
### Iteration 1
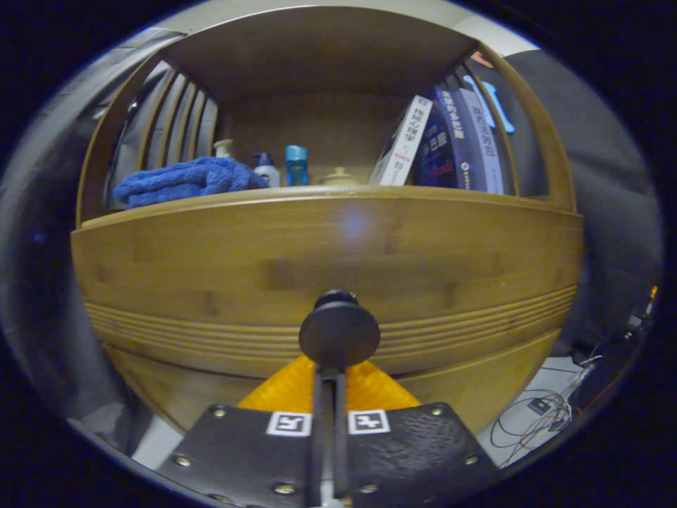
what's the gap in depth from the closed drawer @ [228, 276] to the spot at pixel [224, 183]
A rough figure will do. 64 mm

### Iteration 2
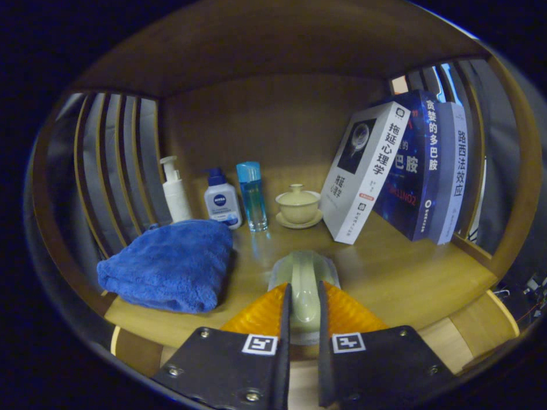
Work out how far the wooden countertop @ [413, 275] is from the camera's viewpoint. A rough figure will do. 168 mm
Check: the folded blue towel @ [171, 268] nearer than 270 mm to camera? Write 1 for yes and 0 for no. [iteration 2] 1

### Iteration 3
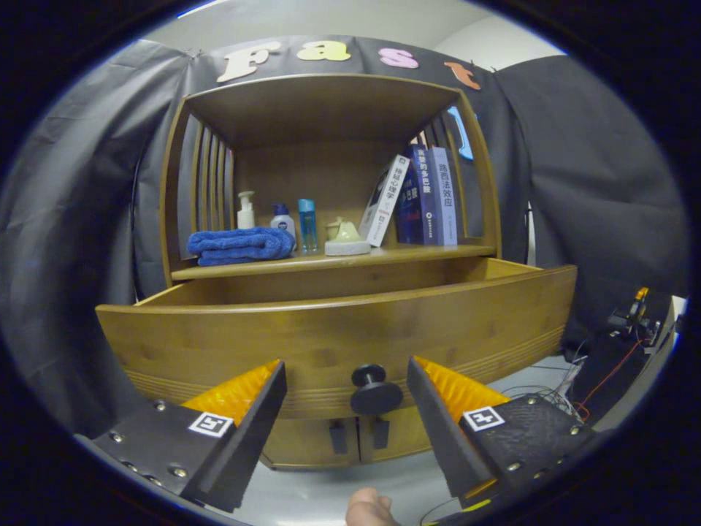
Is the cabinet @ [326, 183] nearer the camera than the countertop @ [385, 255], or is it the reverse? The countertop
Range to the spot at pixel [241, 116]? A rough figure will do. 398 mm
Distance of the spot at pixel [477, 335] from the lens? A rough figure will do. 179 mm
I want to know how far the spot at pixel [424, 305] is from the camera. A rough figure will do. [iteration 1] 144 mm
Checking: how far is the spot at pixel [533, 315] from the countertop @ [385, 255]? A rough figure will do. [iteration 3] 224 mm
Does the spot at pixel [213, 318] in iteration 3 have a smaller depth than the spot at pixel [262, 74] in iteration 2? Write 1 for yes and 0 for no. 1
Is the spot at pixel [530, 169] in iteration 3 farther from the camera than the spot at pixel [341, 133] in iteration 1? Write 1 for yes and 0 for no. 1
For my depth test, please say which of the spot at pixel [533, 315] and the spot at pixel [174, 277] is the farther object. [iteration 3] The spot at pixel [174, 277]
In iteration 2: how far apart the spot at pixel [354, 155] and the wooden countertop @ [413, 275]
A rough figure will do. 224 mm
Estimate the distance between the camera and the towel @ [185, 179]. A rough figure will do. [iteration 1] 184 mm
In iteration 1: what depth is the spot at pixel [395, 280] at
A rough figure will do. 138 mm
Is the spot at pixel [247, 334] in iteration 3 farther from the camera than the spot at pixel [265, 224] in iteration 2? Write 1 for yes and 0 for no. 0
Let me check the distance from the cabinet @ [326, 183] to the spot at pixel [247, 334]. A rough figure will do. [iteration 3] 605 mm
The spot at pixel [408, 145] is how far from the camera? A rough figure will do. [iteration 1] 315 mm
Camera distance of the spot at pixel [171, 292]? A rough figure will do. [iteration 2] 147 mm
